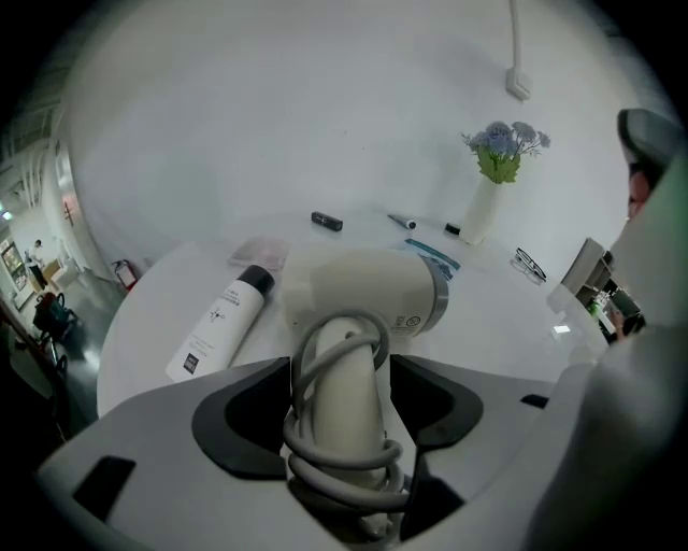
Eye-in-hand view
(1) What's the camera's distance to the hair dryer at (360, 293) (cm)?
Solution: Depth: 8.7 cm.
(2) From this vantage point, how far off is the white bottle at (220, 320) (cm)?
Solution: 10.8 cm or so.
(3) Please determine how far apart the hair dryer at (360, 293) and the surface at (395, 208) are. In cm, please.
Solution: About 47.1 cm.
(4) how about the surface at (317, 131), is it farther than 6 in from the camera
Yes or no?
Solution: yes
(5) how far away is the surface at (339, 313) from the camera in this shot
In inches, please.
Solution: It's 3.4 in away.
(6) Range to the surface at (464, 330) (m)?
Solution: About 0.155 m from the camera.
